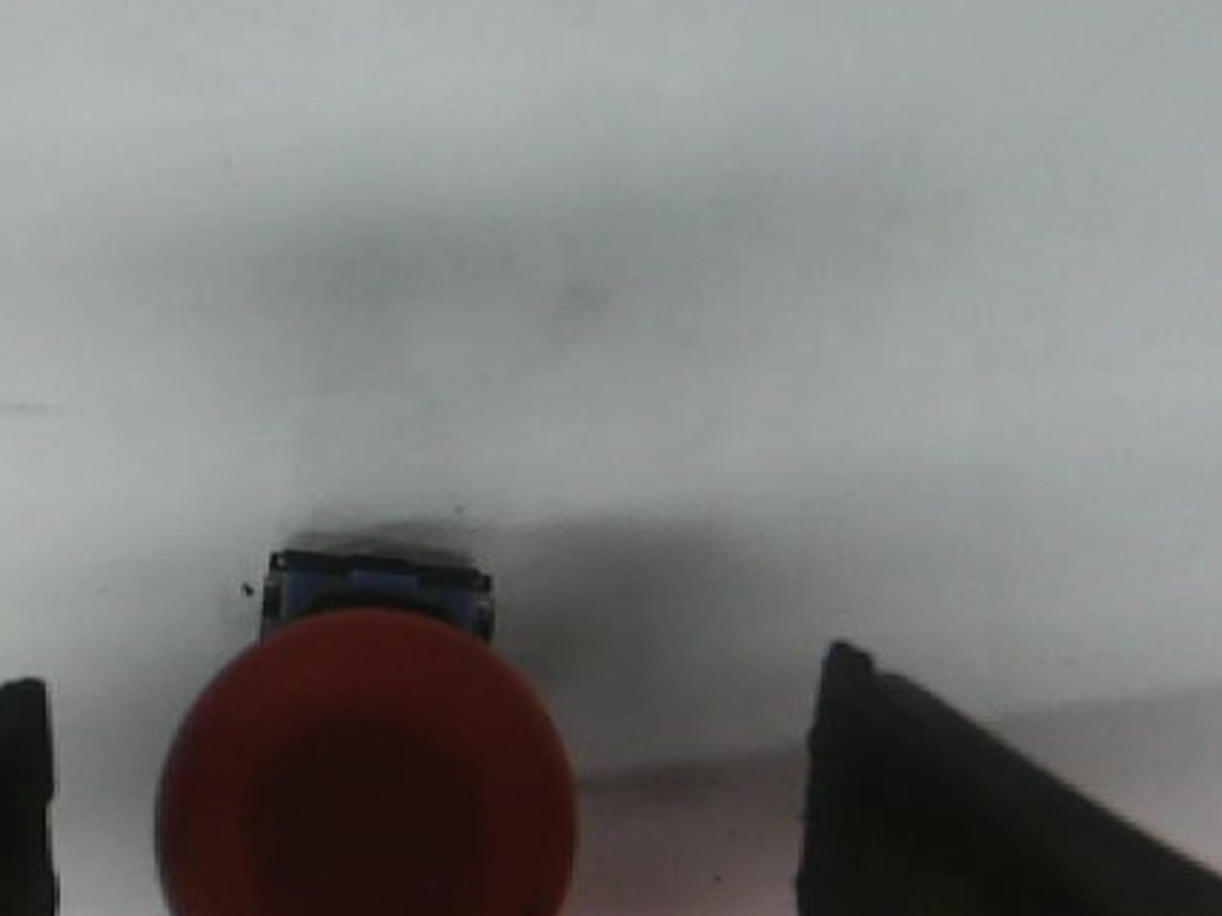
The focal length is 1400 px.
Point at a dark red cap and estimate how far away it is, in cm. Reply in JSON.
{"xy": [364, 825], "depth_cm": 12.9}
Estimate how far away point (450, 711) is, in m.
0.131
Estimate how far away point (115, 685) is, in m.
0.200
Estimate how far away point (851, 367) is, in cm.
20.7
